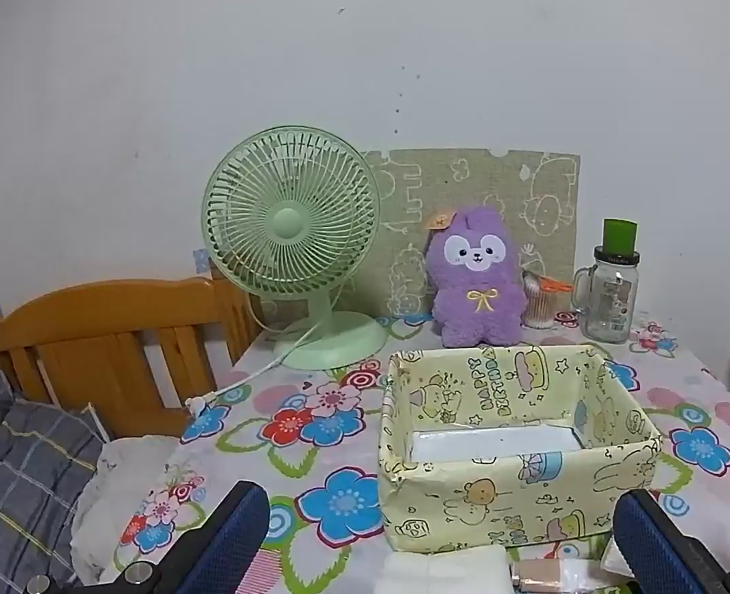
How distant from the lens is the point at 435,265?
0.62 meters

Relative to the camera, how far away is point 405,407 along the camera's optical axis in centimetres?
36.2

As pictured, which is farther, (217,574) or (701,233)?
(701,233)

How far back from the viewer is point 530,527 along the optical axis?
243 mm

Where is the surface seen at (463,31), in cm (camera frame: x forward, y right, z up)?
(56.7, 13.4, 44.2)

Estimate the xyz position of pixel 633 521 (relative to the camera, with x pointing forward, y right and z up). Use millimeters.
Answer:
(76, 66, -54)

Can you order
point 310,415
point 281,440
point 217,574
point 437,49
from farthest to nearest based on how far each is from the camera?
point 437,49, point 310,415, point 281,440, point 217,574

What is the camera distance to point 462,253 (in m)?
0.60

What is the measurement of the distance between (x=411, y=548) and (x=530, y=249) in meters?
0.55

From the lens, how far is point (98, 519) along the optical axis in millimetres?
421

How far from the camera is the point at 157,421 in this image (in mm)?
848

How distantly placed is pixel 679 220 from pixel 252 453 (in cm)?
79.5

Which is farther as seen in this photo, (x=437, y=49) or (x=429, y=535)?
(x=437, y=49)

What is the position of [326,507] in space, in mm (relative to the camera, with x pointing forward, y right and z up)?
(328, -39, -180)

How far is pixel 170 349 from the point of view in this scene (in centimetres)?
78.2

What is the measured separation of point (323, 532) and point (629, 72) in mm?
800

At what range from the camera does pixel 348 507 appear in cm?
32.7

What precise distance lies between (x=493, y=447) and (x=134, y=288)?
0.72 meters

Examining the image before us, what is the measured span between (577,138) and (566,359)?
0.44 meters

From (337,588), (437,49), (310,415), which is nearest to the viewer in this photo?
(337,588)

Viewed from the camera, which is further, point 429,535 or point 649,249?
point 649,249

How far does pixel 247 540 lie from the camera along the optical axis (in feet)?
0.30

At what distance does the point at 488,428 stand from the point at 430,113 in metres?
0.49
